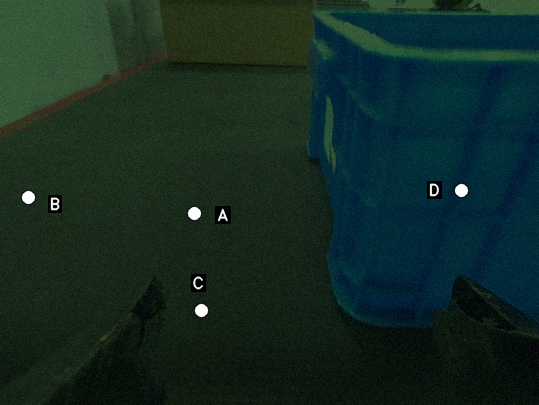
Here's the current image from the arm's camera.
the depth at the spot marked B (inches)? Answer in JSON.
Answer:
{"result_in": 15}
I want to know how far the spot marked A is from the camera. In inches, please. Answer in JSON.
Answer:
{"result_in": 14}
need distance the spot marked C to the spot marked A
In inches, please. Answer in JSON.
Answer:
{"result_in": 5}
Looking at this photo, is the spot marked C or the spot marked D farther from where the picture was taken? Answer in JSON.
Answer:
{"result": "spot marked C"}
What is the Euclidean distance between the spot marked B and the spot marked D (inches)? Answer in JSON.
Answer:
{"result_in": 16}
